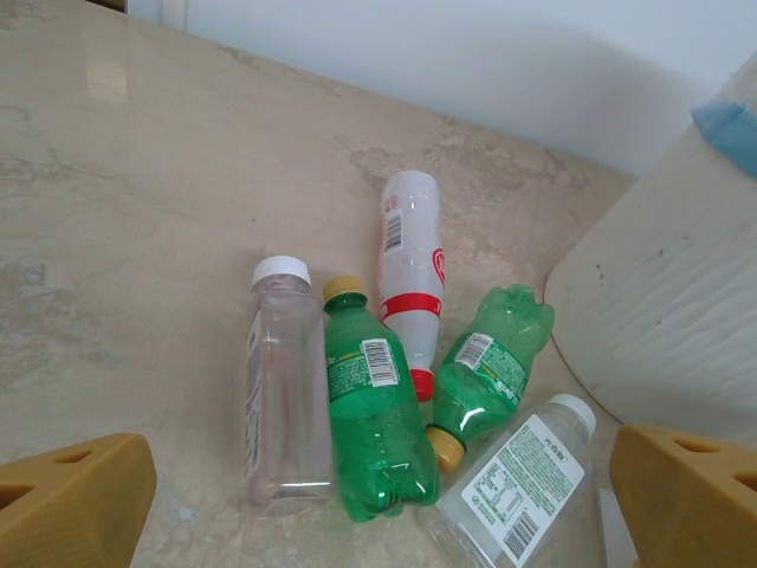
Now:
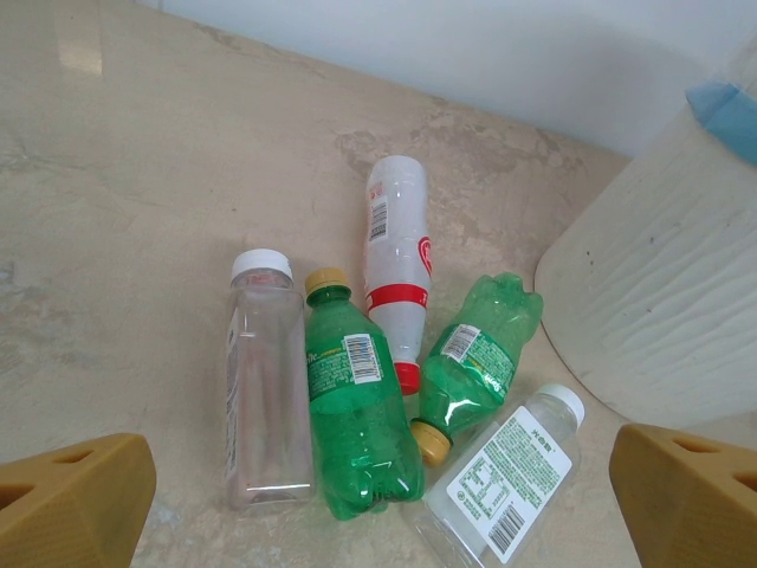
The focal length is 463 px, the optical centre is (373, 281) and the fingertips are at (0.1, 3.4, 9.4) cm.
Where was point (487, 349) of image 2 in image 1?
[500, 357]
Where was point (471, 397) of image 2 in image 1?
[484, 404]
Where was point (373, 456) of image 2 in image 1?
[389, 458]
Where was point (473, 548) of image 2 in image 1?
[489, 553]
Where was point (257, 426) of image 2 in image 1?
[277, 427]
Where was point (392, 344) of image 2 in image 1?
[407, 351]
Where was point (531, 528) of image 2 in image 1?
[544, 537]
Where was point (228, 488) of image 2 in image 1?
[248, 486]
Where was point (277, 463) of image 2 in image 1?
[294, 465]
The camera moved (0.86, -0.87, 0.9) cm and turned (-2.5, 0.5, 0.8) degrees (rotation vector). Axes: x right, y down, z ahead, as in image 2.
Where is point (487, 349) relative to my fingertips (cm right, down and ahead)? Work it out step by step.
Same point in image 1: (500, 357)
Lens distortion: small
Without the rotation = (500, 357) rotated by (2.5, -0.5, -0.8) degrees = (496, 335)
Disparity in y = 335 - 349 = -14 px
Pixels from centre = 335 - 281 = 54 px
Depth = (focal length · move down - pixels from centre · move ahead) / disparity = (463 · (-0.87) - 54 · 0.9) / (-14) = (-402.81 - 48.6) / (-14) = -451.41 / (-14) = 32.2 cm
Right of the camera = (x - centre x) · depth / focal length = (487 - 373) · 32.2 / 463 = 7.9 cm
Down from the camera = (y - centre y) · depth / focal length = (349 - 281) · 32.2 / 463 = 4.7 cm
From the fingertips = (right, down, depth) - fingertips = (7.9, 4.7, 32.2) - (0.1, 3.4, 9.4) = (7.8, 1.3, 22.8) cm
Between the fingers? no
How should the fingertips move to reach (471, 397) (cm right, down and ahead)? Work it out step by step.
Same point in image 1: (484, 404)
Lens distortion: small
Without the rotation = (484, 404) rotated by (2.5, -0.5, -0.8) degrees = (480, 381)
Disparity in y = 381 - 397 = -16 px
Pixels from centre = 381 - 281 = 100 px
Depth = (focal length · move down - pixels from centre · move ahead) / disparity = (463 · (-0.87) - 100 · 0.9) / (-16) = (-402.81 - 90) / (-16) = -492.81 / (-16) = 30.8 cm
Right of the camera = (x - centre x) · depth / focal length = (471 - 373) · 30.8 / 463 = 6.5 cm
Down from the camera = (y - centre y) · depth / focal length = (397 - 281) · 30.8 / 463 = 7.7 cm
From the fingertips = (right, down, depth) - fingertips = (6.5, 7.7, 30.8) - (0.1, 3.4, 9.4) = (6.4, 4.3, 21.4) cm
Between the fingers? no
